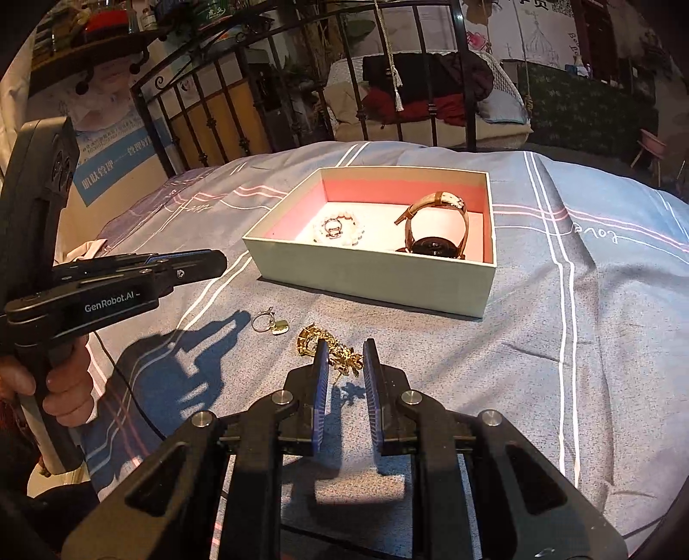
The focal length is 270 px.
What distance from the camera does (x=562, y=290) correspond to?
0.151 m

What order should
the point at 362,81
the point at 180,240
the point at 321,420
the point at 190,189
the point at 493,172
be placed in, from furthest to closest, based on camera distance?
the point at 362,81 → the point at 190,189 → the point at 180,240 → the point at 493,172 → the point at 321,420

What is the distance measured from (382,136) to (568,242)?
1.160m

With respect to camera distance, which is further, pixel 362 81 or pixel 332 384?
pixel 362 81

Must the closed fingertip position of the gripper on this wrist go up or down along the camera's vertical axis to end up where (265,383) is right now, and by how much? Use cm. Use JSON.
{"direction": "down", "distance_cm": 3.2}

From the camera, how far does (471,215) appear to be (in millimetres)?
256

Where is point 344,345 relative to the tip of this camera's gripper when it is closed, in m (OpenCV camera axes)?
(0.000, 0.009, 0.045)

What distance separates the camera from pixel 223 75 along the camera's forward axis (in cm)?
65.9

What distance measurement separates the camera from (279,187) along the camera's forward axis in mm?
383

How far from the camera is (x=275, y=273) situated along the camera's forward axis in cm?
23.0

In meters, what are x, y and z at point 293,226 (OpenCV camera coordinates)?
(-0.054, -0.055, 0.279)

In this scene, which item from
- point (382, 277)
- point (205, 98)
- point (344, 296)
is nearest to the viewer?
point (382, 277)

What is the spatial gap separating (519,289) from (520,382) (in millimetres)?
77

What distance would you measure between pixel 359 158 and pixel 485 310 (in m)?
0.335

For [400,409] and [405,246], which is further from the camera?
[405,246]

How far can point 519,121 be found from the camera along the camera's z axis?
0.925 m

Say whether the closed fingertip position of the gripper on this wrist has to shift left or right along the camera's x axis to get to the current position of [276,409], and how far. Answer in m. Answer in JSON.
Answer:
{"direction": "left", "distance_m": 0.021}

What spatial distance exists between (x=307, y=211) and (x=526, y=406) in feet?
0.920

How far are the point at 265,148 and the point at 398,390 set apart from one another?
3.251ft

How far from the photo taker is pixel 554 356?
12.7cm

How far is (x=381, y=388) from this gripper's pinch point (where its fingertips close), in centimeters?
4.4

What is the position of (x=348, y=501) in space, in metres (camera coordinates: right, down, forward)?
(0.002, 0.109, 0.095)

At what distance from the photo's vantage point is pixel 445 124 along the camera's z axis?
1048 millimetres

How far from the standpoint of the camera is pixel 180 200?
19.94 inches

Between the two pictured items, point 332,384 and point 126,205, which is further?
point 126,205

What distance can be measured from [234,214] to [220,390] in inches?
10.65

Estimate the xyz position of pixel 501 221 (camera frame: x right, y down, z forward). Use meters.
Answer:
(0.164, -0.059, 0.237)
